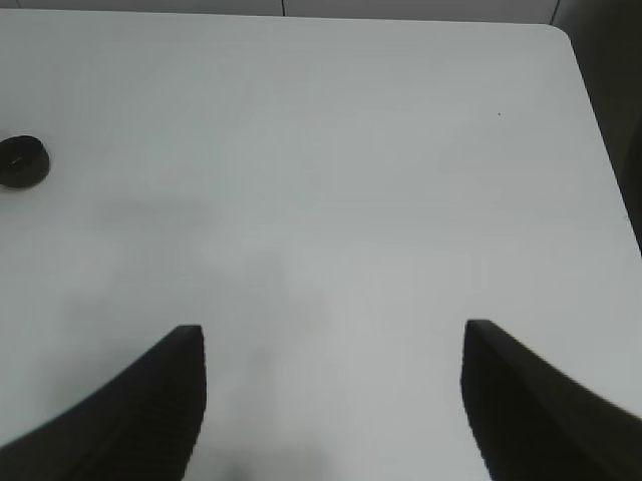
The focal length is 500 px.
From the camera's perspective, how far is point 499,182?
0.46 metres

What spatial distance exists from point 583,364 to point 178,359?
13.44 inches

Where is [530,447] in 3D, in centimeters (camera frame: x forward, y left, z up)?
(8.6, -3.6, -3.8)

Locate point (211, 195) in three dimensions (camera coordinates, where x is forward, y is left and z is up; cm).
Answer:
(43.8, 9.6, 2.4)

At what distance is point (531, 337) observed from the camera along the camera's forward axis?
0.37m

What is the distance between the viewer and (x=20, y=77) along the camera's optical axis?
52.2 centimetres

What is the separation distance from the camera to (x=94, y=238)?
1.337 feet

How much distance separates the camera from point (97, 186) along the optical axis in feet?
1.44

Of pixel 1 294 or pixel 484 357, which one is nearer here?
pixel 484 357

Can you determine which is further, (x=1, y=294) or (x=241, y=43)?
(x=241, y=43)

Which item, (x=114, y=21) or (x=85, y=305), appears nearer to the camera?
(x=85, y=305)

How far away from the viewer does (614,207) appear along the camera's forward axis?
17.42 inches

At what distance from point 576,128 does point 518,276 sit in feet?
0.64

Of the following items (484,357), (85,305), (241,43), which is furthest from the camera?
(241,43)

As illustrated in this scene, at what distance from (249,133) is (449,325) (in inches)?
10.13

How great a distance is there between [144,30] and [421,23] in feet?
1.06

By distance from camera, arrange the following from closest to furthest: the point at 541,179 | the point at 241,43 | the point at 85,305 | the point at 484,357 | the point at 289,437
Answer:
the point at 484,357 → the point at 289,437 → the point at 85,305 → the point at 541,179 → the point at 241,43

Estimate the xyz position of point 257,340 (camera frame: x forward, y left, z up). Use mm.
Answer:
(360, 46, -84)

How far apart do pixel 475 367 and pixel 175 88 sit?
1.577 feet

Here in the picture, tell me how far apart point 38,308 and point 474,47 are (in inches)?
20.08

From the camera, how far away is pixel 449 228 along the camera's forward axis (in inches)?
16.67

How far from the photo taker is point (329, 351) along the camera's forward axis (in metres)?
0.36

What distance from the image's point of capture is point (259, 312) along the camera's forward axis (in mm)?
373
